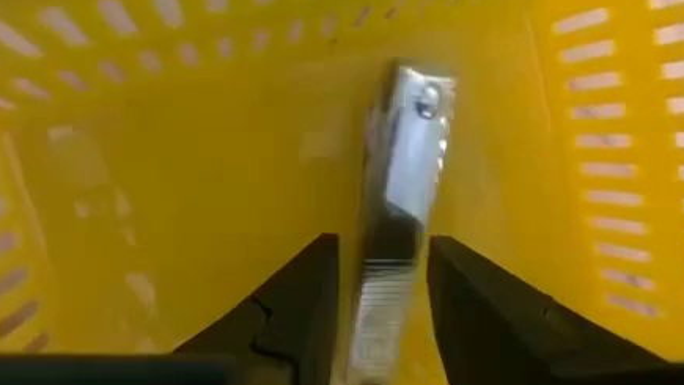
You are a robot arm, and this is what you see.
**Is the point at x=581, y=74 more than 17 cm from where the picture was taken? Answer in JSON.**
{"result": false}

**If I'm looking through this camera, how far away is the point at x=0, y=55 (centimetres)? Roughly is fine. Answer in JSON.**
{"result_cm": 7}

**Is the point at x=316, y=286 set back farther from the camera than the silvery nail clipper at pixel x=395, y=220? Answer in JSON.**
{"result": false}

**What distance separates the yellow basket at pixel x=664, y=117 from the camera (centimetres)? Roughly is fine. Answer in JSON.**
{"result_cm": 11}

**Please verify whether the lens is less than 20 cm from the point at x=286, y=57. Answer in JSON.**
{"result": true}

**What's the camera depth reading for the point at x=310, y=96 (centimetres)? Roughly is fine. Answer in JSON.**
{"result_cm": 11}

